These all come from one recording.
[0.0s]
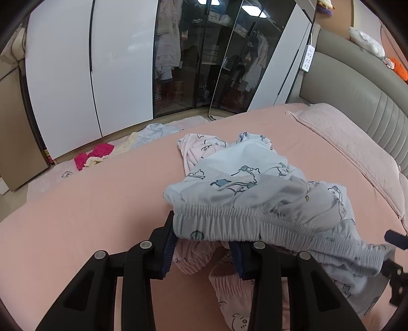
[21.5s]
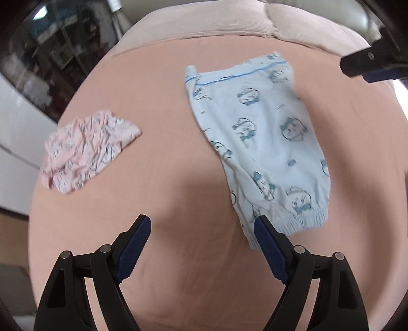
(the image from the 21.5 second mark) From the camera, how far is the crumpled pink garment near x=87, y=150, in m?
0.285 m from the camera.
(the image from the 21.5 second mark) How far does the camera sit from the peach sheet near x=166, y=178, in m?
About 0.252 m.
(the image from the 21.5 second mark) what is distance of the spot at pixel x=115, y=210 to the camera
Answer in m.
Estimated at 0.253 m.
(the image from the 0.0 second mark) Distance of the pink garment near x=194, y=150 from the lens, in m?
Roughly 0.221 m from the viewpoint.
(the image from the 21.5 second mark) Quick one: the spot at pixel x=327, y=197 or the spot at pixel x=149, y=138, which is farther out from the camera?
The spot at pixel x=149, y=138 is further away.
